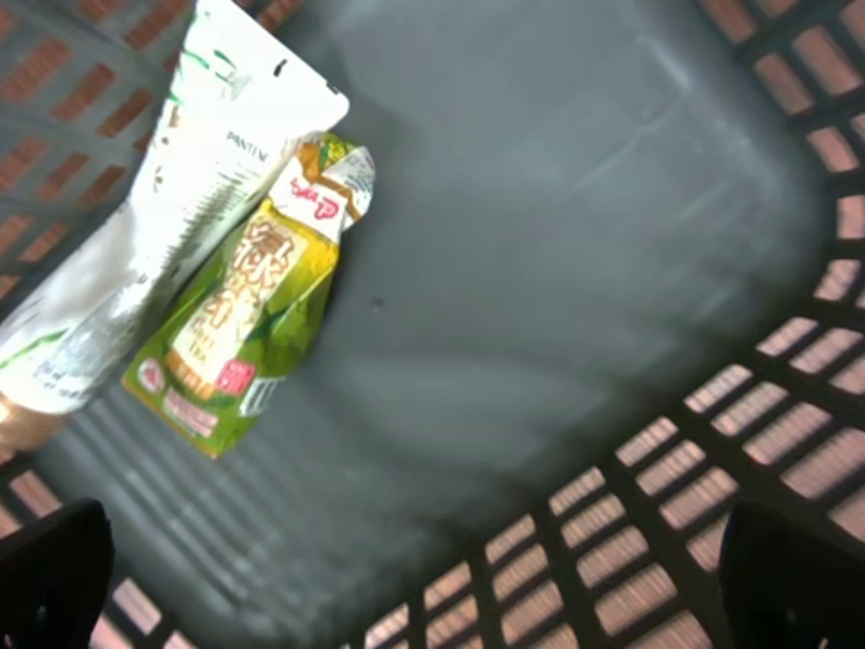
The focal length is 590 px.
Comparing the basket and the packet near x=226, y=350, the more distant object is the basket.
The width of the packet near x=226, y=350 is 0.05 m.
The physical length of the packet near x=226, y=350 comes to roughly 0.14 m.
